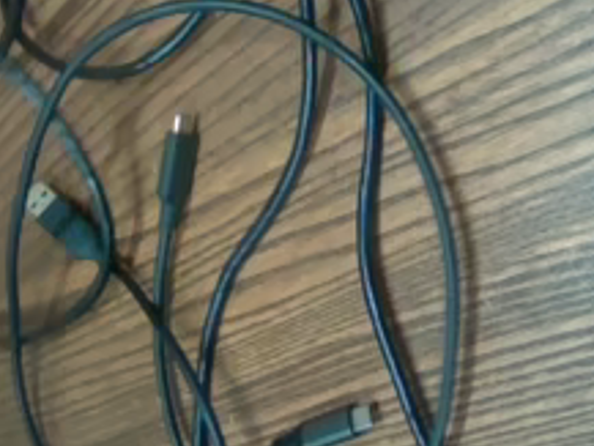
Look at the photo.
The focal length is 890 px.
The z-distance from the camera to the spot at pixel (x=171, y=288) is 13.2 inches.
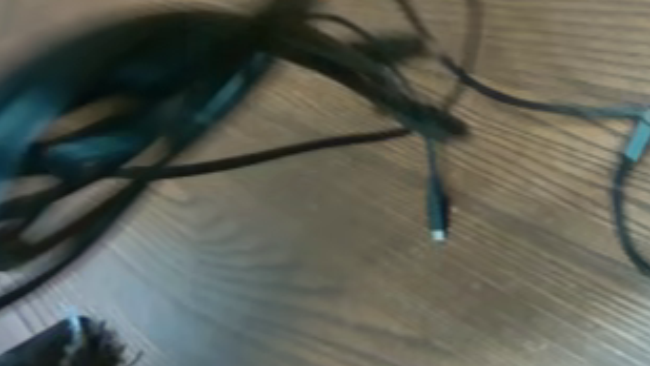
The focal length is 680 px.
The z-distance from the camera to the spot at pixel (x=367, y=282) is 18.3 inches.
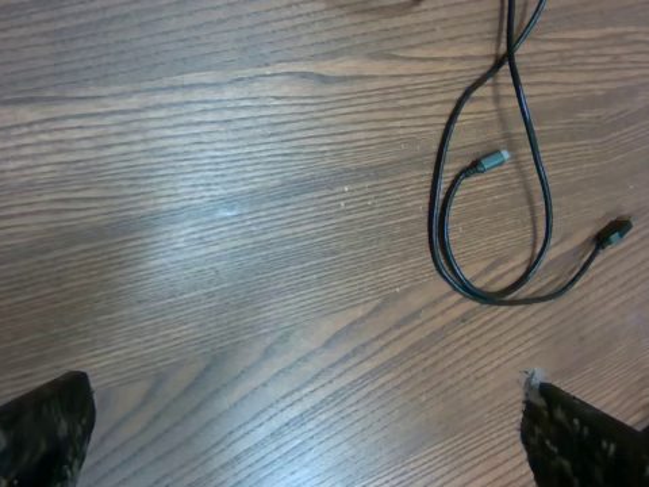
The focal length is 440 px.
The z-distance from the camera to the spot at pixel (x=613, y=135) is 15.4 inches.
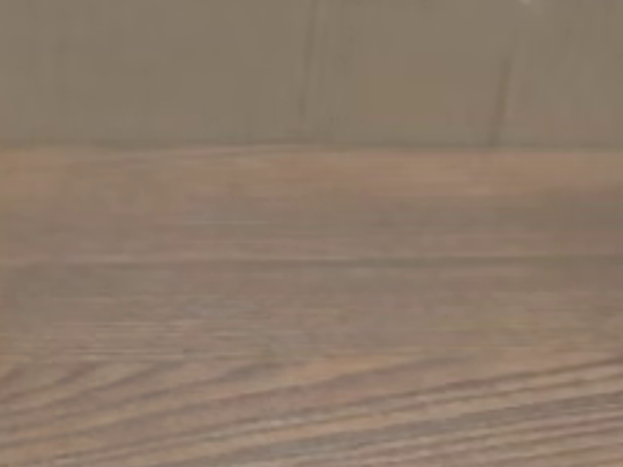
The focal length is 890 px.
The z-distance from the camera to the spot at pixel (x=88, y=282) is 17.8 inches.
